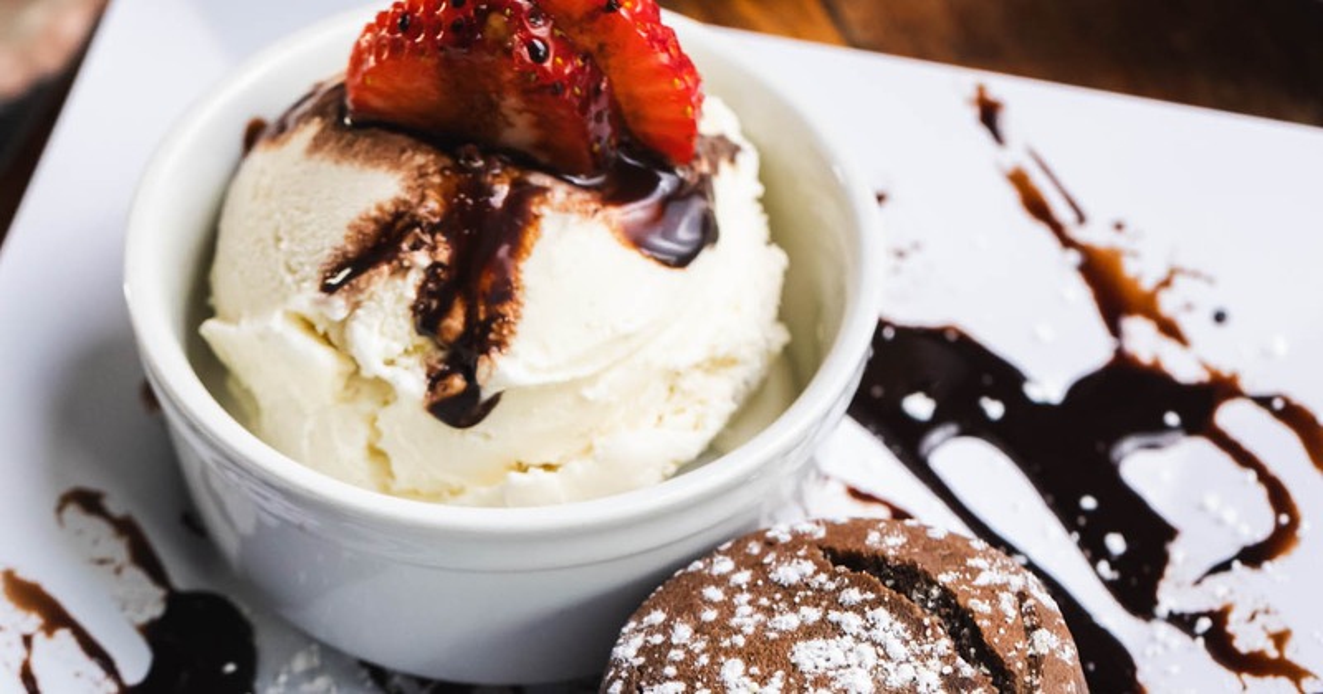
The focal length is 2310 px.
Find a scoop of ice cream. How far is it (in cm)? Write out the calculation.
Pixel: (490, 311)
Endpoints: (212, 296), (783, 331)
Apparent size = √((783 - 212)² + (331 - 296)²) = 572 px
Actual size ≈ 6.2 cm
Distance = focal length × actual size / apparent size = 2310 × 6.2 / 572 = 25.0 cm
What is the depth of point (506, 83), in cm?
24.5
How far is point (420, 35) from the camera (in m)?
0.246
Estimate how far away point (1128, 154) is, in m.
0.330
